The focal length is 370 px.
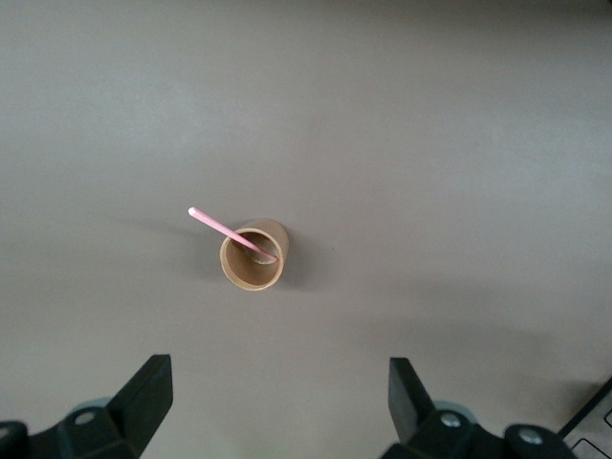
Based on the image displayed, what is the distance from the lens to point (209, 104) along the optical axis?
0.561 meters

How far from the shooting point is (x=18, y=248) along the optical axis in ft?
1.973

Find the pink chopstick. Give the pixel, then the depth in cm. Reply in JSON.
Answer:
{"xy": [234, 234], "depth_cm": 45.9}

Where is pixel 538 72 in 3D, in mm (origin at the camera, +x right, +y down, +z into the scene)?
(343, -236, 545)

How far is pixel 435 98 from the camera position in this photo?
1.816ft

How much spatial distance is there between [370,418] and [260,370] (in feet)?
0.686

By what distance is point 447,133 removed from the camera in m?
0.561

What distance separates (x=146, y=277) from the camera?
23.87 inches

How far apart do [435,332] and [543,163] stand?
1.036 ft

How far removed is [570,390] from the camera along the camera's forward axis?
62.5 cm

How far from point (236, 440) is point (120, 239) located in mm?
402

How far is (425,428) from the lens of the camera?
0.103 metres

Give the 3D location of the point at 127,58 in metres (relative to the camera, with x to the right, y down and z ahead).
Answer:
(-0.273, -0.260, 0.553)

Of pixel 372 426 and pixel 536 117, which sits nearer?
pixel 536 117

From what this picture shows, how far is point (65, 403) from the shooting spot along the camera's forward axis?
0.644 meters

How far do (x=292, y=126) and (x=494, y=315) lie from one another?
0.448 meters

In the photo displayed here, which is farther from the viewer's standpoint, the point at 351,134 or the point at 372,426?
the point at 372,426

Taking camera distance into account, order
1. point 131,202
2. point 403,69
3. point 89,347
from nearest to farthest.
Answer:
1. point 403,69
2. point 131,202
3. point 89,347
